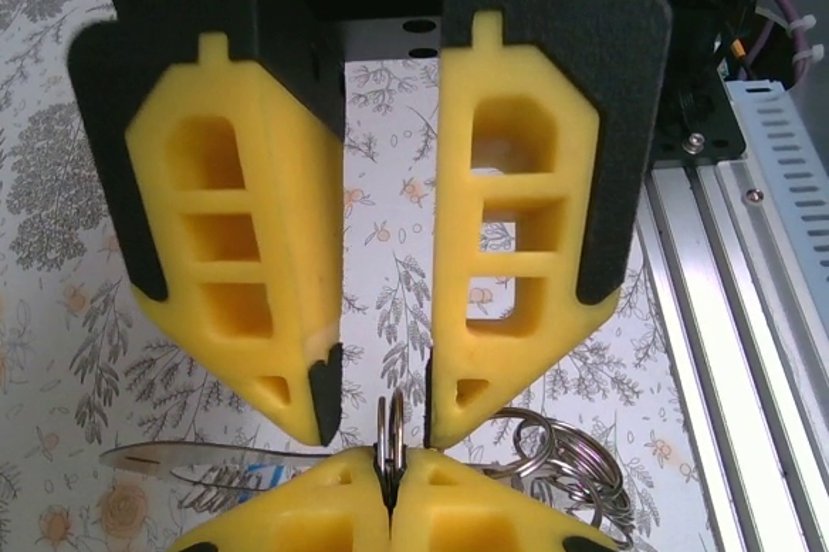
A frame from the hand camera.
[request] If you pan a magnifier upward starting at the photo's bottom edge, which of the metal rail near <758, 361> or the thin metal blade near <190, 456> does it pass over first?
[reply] the thin metal blade
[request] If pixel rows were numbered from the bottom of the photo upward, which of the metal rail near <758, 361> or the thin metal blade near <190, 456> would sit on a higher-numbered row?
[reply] the metal rail
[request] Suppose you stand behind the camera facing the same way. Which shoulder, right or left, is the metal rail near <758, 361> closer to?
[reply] right
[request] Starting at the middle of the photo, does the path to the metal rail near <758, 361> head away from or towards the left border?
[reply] away from
